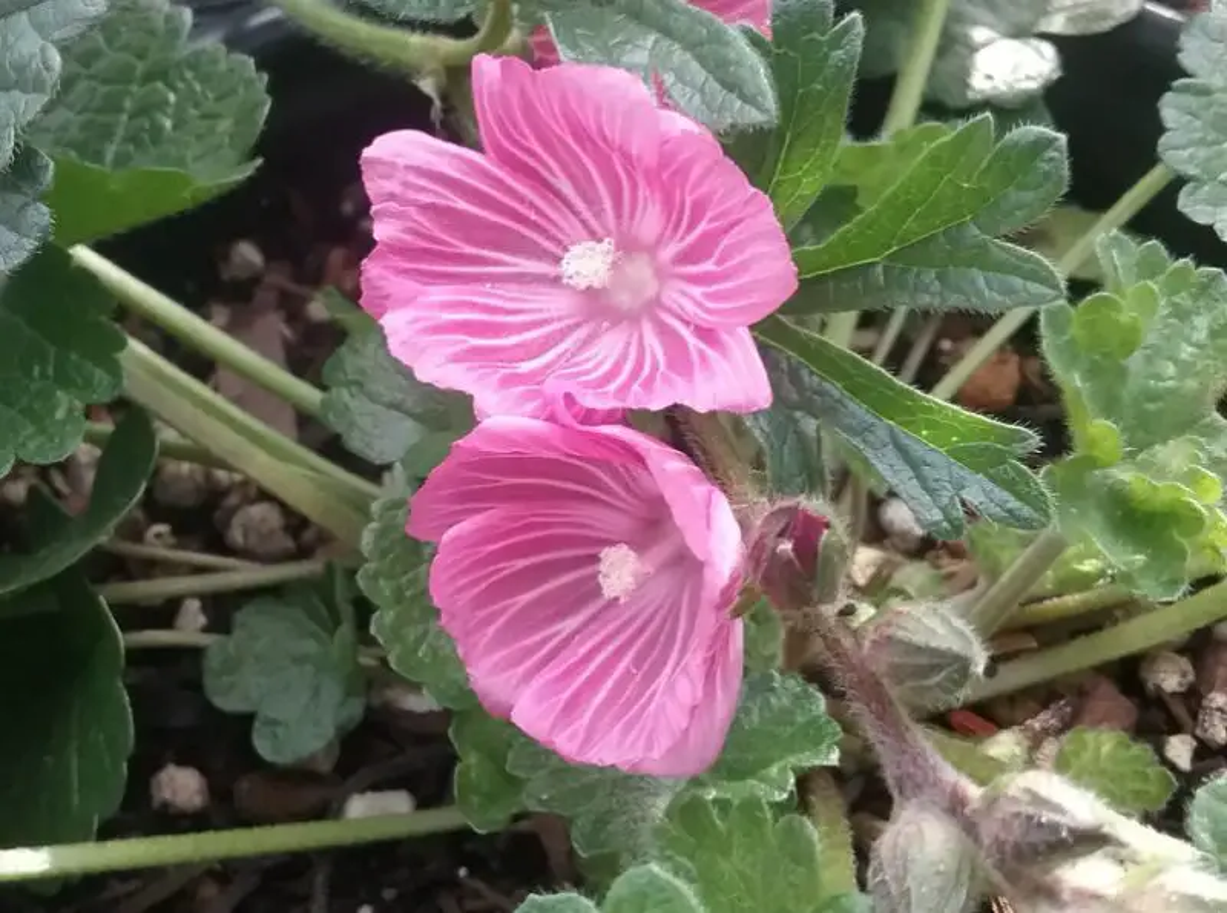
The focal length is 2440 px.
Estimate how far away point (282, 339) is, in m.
0.309
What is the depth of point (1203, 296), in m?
0.246
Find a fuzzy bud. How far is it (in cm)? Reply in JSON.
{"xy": [927, 654], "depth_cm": 22.1}
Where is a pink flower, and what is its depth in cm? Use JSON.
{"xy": [574, 252], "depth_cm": 22.1}
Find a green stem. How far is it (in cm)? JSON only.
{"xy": [198, 333], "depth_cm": 27.6}
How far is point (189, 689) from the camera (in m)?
0.284
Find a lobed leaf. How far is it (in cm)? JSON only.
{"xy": [911, 435], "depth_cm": 22.0}
